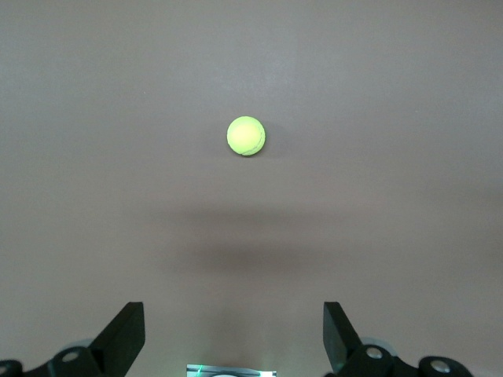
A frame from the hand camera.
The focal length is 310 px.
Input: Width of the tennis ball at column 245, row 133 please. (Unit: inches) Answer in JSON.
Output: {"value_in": 2.5}
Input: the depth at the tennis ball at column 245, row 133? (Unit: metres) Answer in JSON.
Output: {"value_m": 0.507}
